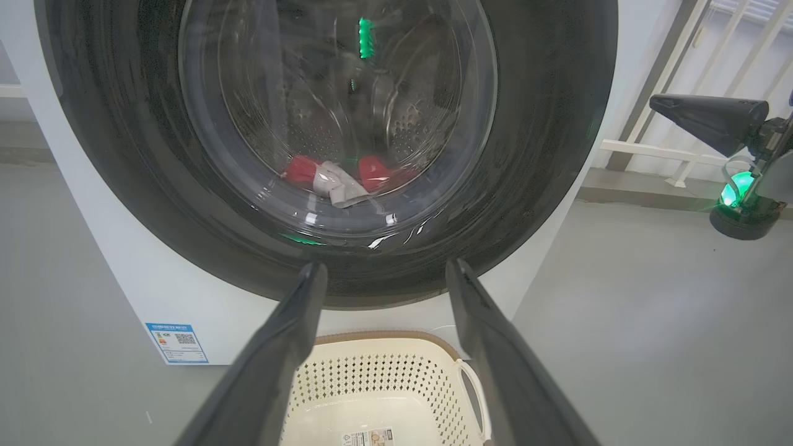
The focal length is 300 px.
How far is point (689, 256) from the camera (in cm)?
98.3
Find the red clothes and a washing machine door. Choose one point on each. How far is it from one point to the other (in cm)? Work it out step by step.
Red clothes: pixel (372, 172), depth ≈ 41.7 cm
Washing machine door: pixel (545, 155), depth ≈ 29.5 cm
Difference across the image ≈ 18.0 cm
Depth difference = 41.7 − 29.5 = 12.2 cm
Total distance = √(difference across the image² + depth difference²) = √(18.0² + 12.2²) = 21.7 cm
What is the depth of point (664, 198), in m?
1.27
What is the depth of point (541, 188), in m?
0.31
